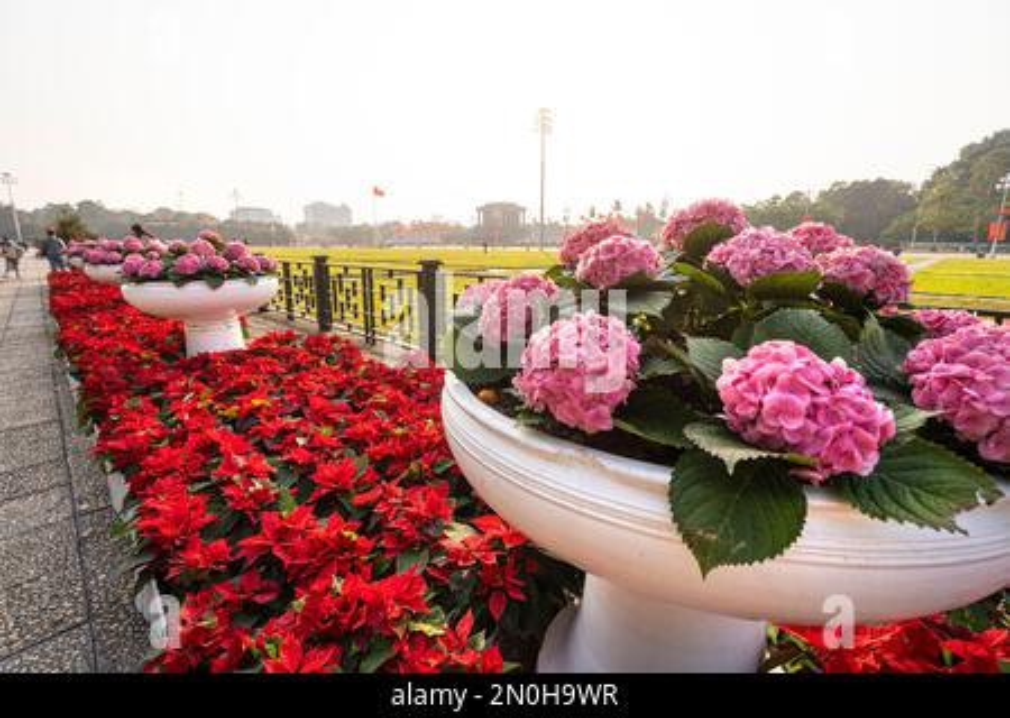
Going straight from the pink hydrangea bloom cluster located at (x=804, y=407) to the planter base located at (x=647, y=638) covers 48.3 cm.
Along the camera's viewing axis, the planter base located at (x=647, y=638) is 94.1 cm out.
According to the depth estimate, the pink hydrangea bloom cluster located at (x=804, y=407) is 64.2 cm from the camera.
